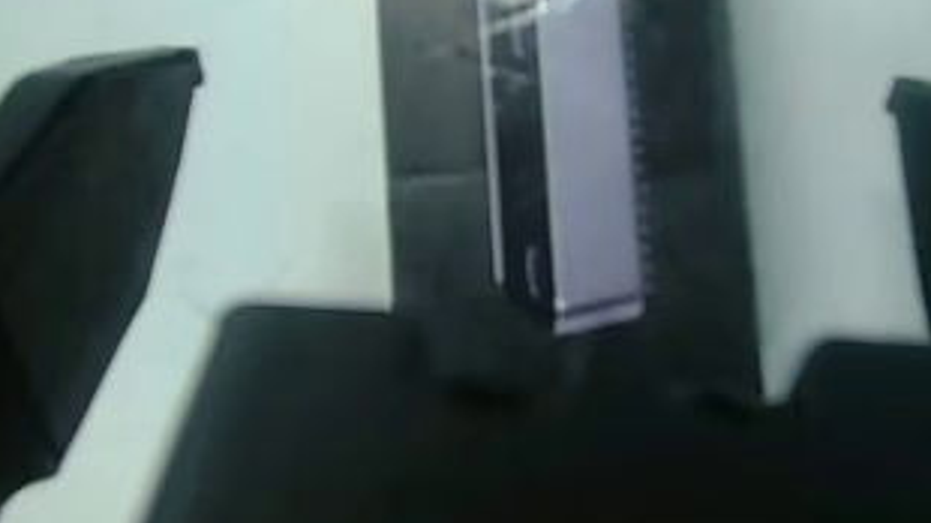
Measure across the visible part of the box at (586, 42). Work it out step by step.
Real size ≈ 5.4 cm
Edges: (384, 59), (728, 31)
Apparent size = √((728 − 384)² + (59 − 31)²) = 345 px
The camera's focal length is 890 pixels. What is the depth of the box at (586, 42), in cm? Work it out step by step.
Depth = focal length × real size / apparent size = 890 × 5.4 / 345 = 13.9 cm
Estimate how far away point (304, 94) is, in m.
0.167
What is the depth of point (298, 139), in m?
0.166
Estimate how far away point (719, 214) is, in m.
0.133
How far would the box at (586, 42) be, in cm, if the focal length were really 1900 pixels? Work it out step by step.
Depth = focal length × real size / apparent size = 1900 × 5.4 / 345 = 29.7 cm
